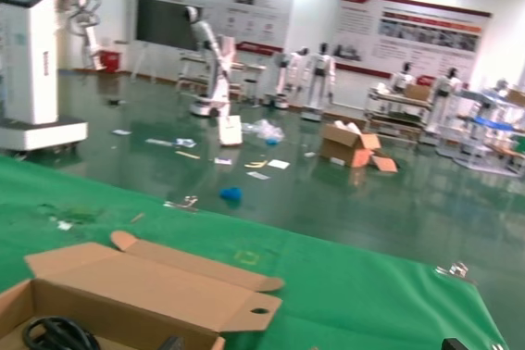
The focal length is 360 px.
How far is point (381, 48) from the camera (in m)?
6.74
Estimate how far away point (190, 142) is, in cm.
416.1
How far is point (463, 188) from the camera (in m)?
4.64
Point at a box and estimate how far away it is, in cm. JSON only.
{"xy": [345, 146], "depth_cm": 430.5}
